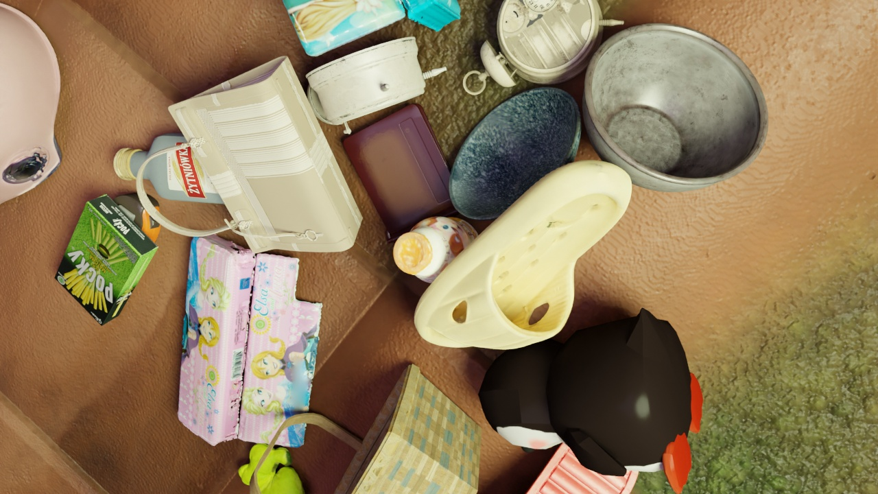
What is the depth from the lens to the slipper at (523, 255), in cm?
52.7
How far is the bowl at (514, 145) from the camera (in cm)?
55.9
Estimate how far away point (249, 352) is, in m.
0.660
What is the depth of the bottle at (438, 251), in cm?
57.8
